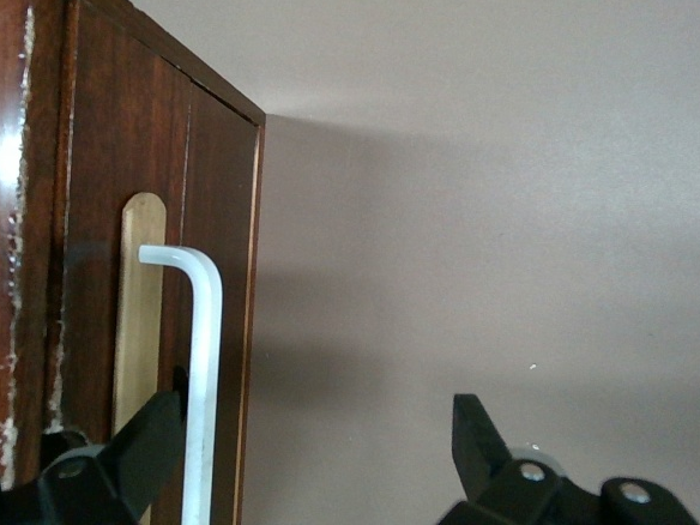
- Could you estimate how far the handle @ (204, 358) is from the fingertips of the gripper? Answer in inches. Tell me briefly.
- My estimate: 2.0 inches.
